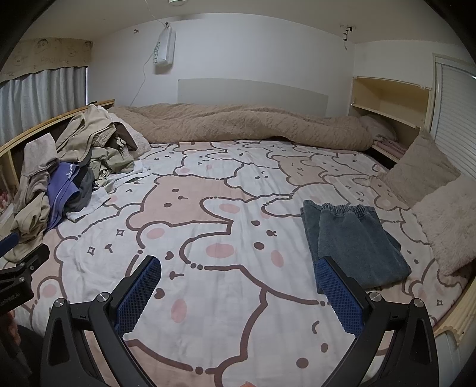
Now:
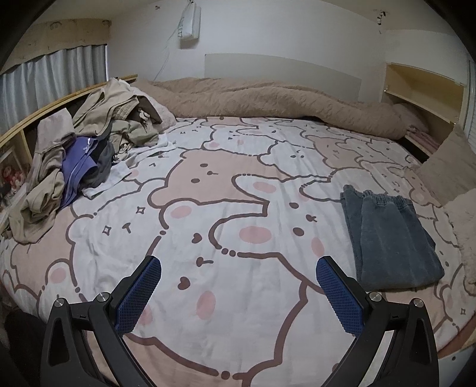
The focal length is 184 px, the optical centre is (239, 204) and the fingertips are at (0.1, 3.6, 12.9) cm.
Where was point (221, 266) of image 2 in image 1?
[191, 278]
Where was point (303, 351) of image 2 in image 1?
[268, 348]
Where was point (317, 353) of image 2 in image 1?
[281, 349]
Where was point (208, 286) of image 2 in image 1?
[180, 295]
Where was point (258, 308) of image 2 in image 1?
[224, 312]
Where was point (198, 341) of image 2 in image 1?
[174, 341]
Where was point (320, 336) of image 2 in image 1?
[283, 335]
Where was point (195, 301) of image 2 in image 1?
[169, 308]
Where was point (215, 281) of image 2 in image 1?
[186, 290]
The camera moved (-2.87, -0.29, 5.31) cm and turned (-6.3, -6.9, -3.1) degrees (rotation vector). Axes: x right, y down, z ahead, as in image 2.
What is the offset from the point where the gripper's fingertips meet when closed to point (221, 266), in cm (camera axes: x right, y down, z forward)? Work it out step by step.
Match in image 1: (191, 278)
Lens distortion: too large to triangulate
Depth by eye ≈ 29.7 cm
Right of the camera ≈ -3.0 cm
Down from the camera ≈ 10.3 cm
From the fingertips = (right, down, depth) - fingertips = (-3.0, 10.3, 29.7) - (0.1, 3.6, 12.9) = (-3.1, 6.7, 16.8) cm
Between the fingers? no
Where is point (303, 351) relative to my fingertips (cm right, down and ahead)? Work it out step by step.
Match in image 1: (268, 348)
Lens distortion: too large to triangulate
Depth by eye ≈ 18.1 cm
Right of the camera ≈ 8.8 cm
Down from the camera ≈ 20.1 cm
From the fingertips = (right, down, depth) - fingertips = (8.8, 20.1, 18.1) - (0.1, 3.6, 12.9) = (8.7, 16.5, 5.2) cm
Between the fingers? no
